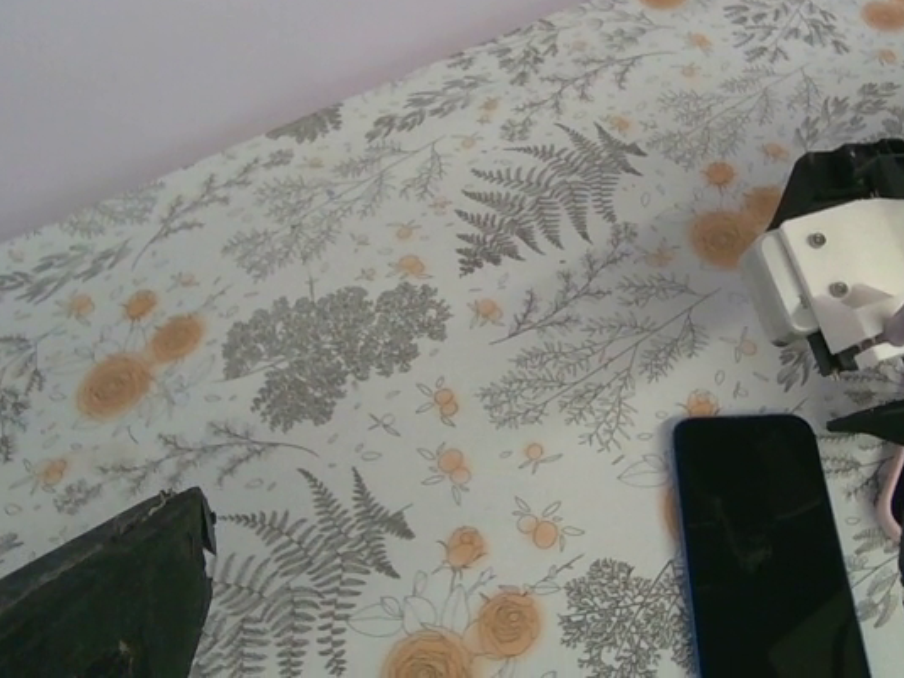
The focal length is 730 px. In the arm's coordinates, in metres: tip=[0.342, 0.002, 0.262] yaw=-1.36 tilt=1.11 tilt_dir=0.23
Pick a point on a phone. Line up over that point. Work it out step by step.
Phone: at (767, 584)
Spot straight below the gripper: below the picture
Offset right in the picture ≈ 0.084 m
Offset up in the picture ≈ 0.060 m
Picture right, in the arm's axes = (cos(yaw), sin(yaw)) = (cos(-1.36), sin(-1.36)) = (0.209, -0.978)
Picture up, in the arm's axes = (-sin(yaw), cos(yaw)) = (0.978, 0.209)
Move = offset right × picture right + offset up × picture up = 0.084 × (0.209, -0.978) + 0.060 × (0.978, 0.209) = (0.076, -0.070) m
New position = tip + move = (0.342, 0.002) + (0.076, -0.070) = (0.418, -0.068) m
Distance to move = √(0.076² + (-0.070)²) = 0.103 m
Lined up to begin with (within 0.02 m)? 0.103 ≥ 0.02, so no
